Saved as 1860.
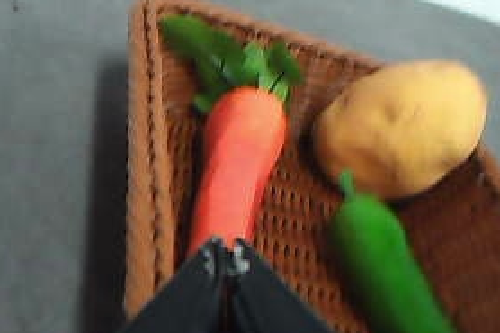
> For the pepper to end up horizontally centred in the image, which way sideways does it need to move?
left
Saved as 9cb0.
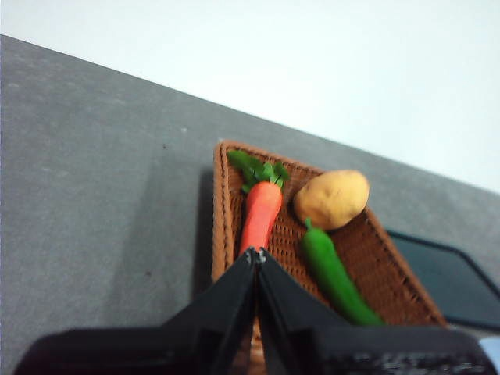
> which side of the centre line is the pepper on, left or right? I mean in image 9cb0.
right
